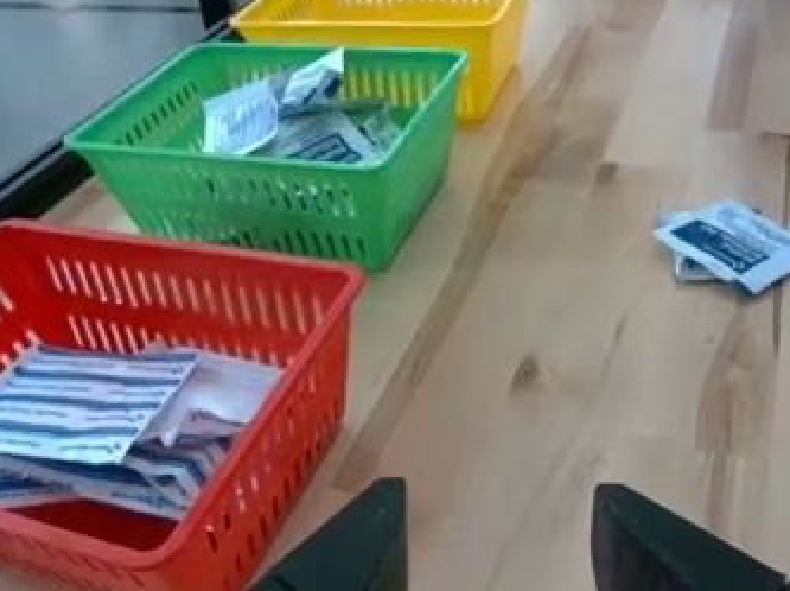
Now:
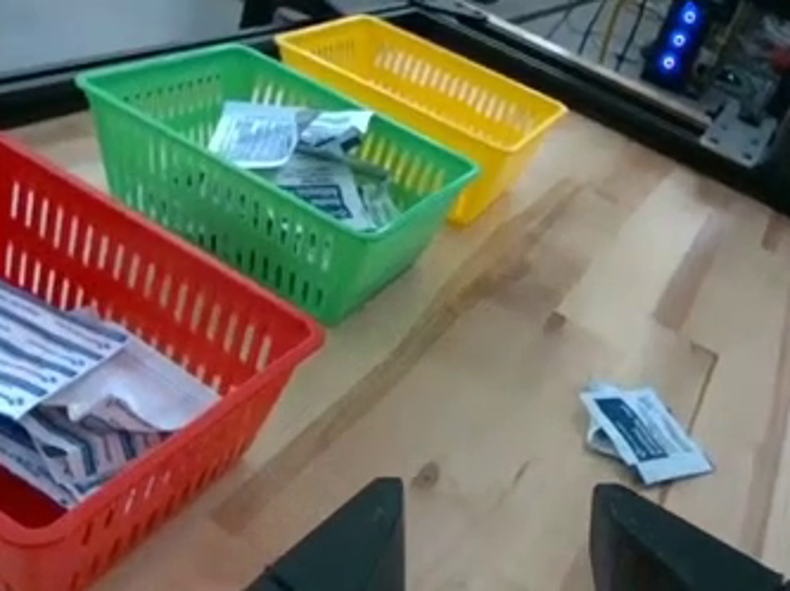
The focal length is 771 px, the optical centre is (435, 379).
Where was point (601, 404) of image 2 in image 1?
[679, 234]
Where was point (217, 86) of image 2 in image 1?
[197, 92]
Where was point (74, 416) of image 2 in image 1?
[168, 442]
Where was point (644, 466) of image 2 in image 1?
[746, 277]
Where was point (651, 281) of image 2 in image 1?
[694, 90]
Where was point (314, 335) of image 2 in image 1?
[352, 282]
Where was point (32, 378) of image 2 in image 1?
[122, 423]
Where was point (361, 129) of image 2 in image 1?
[338, 69]
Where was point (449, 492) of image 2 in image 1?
[553, 380]
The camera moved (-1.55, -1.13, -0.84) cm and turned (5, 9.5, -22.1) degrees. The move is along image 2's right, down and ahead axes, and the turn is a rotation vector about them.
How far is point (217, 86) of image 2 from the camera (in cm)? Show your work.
In image 1: (197, 92)
Lens distortion: small
Without the rotation = (197, 92) rotated by (-5, -9.5, 22.1) degrees = (182, 58)
Disparity in x = 182 - 217 = -35 px
Pixels from centre = 182 - 435 = -253 px
Depth = (focal length * move right - pixels from centre * move ahead) / disparity = (771 * (-1.55) - (-253) * (-0.84)) / (-35) = (-1195.05 - 212.52) / (-35) = -1407.57 / (-35) = 40.2 cm
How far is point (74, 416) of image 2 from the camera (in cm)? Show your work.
In image 1: (168, 442)
Lens distortion: small
Without the rotation = (168, 442) rotated by (-5, -9.5, 22.1) degrees = (-2, 376)
Disparity in x = -2 - 74 = -76 px
Pixels from centre = -2 - 435 = -437 px
Depth = (focal length * move right - pixels from centre * move ahead) / disparity = (771 * (-1.55) - (-437) * (-0.84)) / (-76) = (-1195.05 - 367.08) / (-76) = -1562.13 / (-76) = 20.6 cm
